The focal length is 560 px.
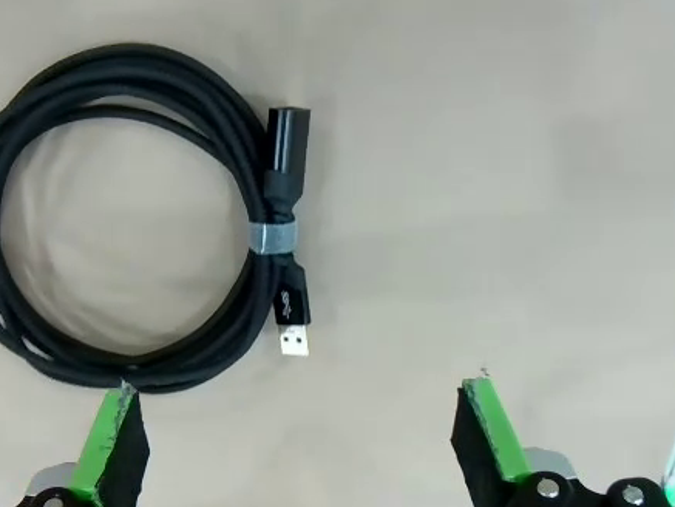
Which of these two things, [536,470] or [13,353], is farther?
[13,353]

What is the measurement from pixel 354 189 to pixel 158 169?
0.246 feet

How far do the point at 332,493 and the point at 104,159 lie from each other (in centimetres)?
18.6

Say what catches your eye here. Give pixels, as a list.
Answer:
- cable (118, 237)

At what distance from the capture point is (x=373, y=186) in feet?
0.708

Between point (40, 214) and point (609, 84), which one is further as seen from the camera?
point (609, 84)

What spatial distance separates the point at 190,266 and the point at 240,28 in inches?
3.64

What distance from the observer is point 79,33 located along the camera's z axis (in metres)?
0.180

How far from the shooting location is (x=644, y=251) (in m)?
0.248

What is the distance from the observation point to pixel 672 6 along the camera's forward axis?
0.213 meters

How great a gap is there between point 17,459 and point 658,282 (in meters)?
0.330

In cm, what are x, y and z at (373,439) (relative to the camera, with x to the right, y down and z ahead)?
(1.7, 8.7, 25.2)

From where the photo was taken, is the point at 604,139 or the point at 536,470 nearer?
the point at 536,470

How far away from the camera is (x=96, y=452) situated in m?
0.107

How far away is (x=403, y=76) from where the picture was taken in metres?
0.205

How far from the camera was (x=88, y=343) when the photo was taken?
0.708ft

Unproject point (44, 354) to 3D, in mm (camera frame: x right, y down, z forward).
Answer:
(-120, 42, 206)

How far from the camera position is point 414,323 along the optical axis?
0.237 metres
